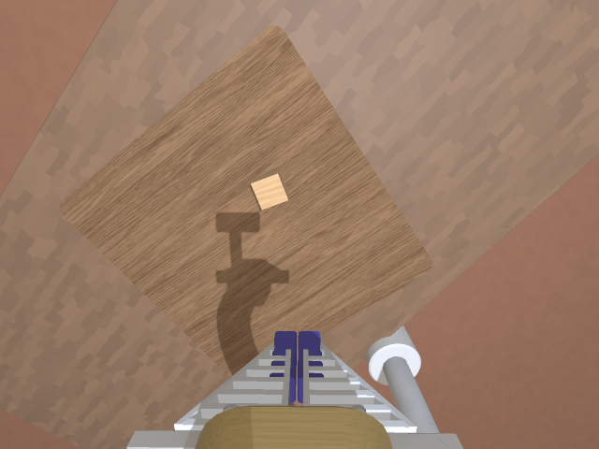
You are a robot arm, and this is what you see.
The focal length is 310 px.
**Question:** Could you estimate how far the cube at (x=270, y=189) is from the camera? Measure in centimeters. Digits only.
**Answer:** 40.8

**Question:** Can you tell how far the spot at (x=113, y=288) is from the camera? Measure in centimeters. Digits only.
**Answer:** 49.6

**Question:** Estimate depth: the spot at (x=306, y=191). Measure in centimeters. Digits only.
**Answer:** 44.9

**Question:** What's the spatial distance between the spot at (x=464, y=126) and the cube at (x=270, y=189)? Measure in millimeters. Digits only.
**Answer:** 280

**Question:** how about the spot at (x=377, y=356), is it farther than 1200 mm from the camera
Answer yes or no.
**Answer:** no

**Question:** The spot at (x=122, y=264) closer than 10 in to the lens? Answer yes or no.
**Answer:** no

